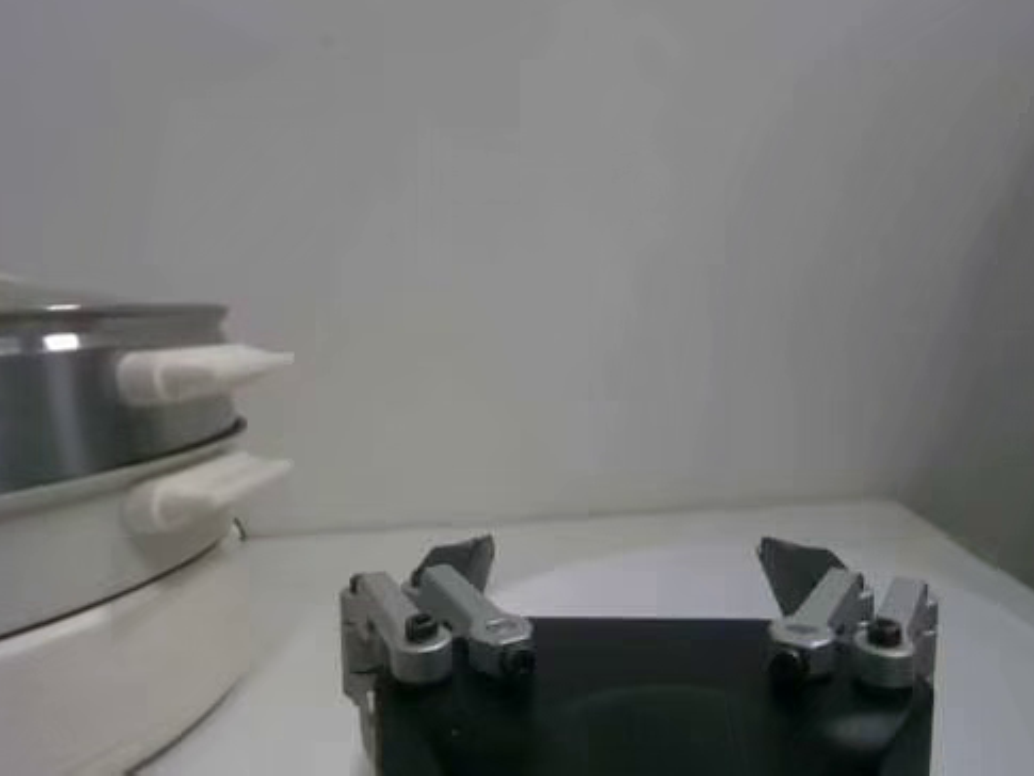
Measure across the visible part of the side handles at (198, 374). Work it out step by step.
True size ~ 7.6 cm
Opposite edges: (118, 381), (281, 367)
Size in pixels = sqrt((281 - 118)**2 + (381 - 367)**2) = 164 px
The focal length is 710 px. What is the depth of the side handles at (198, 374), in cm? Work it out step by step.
Depth = focal length * true size / size in pixels = 710 * 7.6 / 164 = 32.9 cm
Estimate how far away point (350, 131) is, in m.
0.612
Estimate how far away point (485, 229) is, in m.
0.630
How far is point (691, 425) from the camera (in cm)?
65.8
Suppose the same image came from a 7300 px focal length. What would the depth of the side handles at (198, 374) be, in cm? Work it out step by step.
Depth = focal length * true size / size in pixels = 7300 * 7.6 / 164 = 338.3 cm
